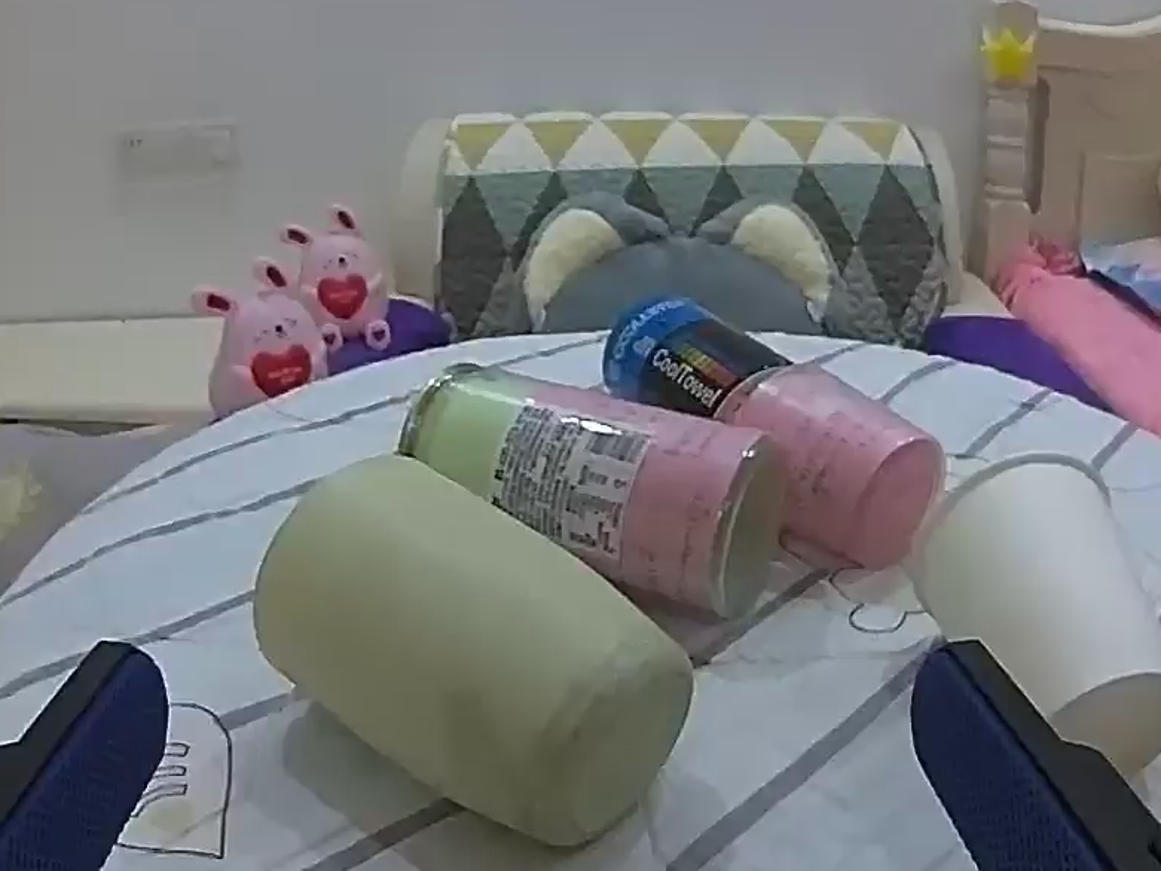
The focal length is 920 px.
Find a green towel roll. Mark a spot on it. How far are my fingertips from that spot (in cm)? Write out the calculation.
Where the fingertips would meet: pixel (529, 625), depth: about 13.1 cm
Green towel roll: pixel (474, 653), depth: about 20.6 cm
Forward = object depth - fingertip depth = 20.6 - 13.1 = 7.5 cm
Right of the fingertips: about -1.3 cm
Down from the fingertips: about 2.7 cm
Straight-line distance = sqrt(forward^2 + right^2 + down^2) = sqrt(7.5^2 + (-1.3)^2 + 2.7^2) = 8.1 cm
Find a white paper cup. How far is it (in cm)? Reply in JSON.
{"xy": [1019, 565], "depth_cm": 22.5}
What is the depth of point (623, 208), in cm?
108.7
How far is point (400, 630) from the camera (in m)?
0.21
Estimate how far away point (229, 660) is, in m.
0.29
